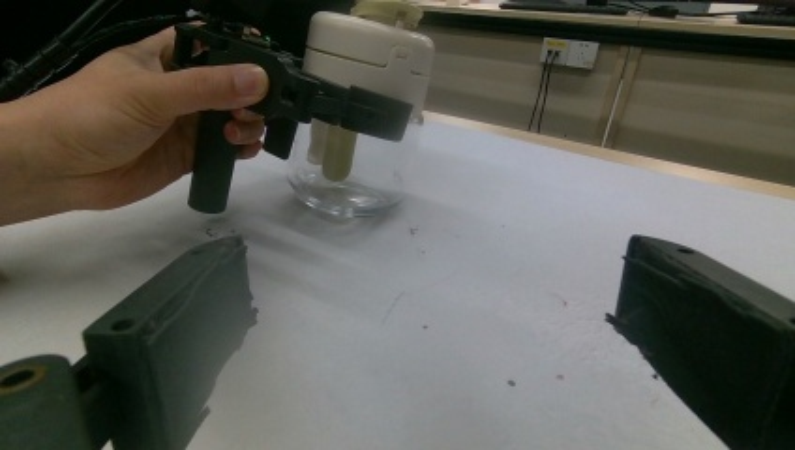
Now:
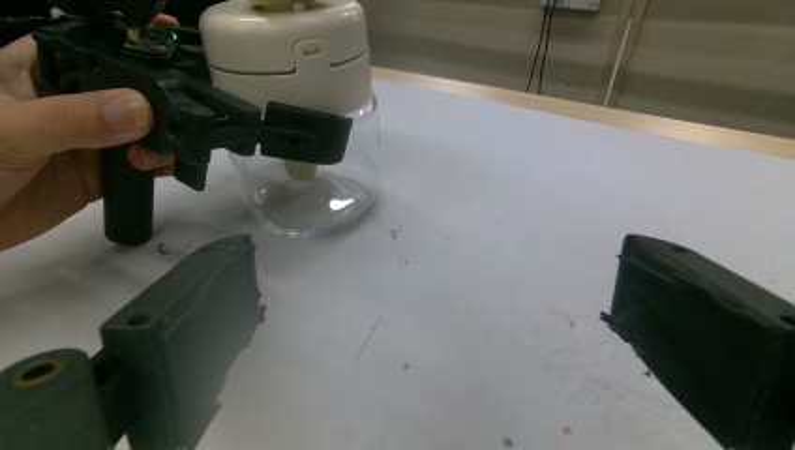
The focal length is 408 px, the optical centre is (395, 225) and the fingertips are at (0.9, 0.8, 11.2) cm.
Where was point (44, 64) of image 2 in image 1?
[177, 51]
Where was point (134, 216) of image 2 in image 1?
[216, 186]
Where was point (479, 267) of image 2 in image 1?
[485, 259]
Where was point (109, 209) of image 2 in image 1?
[195, 181]
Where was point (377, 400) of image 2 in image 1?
[402, 349]
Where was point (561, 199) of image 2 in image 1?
[558, 212]
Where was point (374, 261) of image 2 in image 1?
[395, 250]
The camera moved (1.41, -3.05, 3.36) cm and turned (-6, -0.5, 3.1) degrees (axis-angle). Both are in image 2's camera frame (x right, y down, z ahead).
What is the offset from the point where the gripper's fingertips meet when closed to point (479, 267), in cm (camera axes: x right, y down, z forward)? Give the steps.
Same point in image 1: (485, 259)
Lens distortion: small
With the camera's turn undone = (485, 259) rotated by (6, 0.5, -3.1) degrees = (489, 211)
Parallax in y = 211 - 267 = -56 px
Pixels from centre = 211 - 225 = -14 px
Depth = (focal length × move down - pixels from centre × move ahead) / parallax = (408 × (-3.05) - (-14) × 3.36) / (-56) = (-1244.4 - (-47.04)) / (-56) = -1197.36 / (-56) = 21.4 cm
Right of the camera = (x - centre x) × depth / focal length = (479 - 395) × 21.4 / 408 = 4.4 cm
Down from the camera = (y - centre y) × depth / focal length = (267 - 225) × 21.4 / 408 = 2.2 cm
From the fingertips = (right, down, depth) - fingertips = (4.4, 2.2, 21.4) - (0.9, 0.8, 11.2) = (3.5, 1.4, 10.2) cm
If I closed now, would that point be between the fingertips? no
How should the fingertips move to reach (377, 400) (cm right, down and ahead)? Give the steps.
Same point in image 1: (402, 349)
Lens distortion: small
With the camera's turn undone = (402, 349) rotated by (6, 0.5, -3.1) degrees = (411, 303)
Parallax in y = 303 - 400 = -97 px
Pixels from centre = 303 - 225 = 78 px
Depth = (focal length × move down - pixels from centre × move ahead) / parallax = (408 × (-3.05) - 78 × 3.36) / (-97) = (-1244.4 - 262.08) / (-97) = -1506.48 / (-97) = 15.5 cm
Right of the camera = (x - centre x) × depth / focal length = (377 - 395) × 15.5 / 408 = -0.7 cm
Down from the camera = (y - centre y) × depth / focal length = (400 - 225) × 15.5 / 408 = 6.6 cm
From the fingertips = (right, down, depth) - fingertips = (-0.7, 6.6, 15.5) - (0.9, 0.8, 11.2) = (-1.6, 5.8, 4.3) cm
If I closed now, would that point be between the fingertips? no
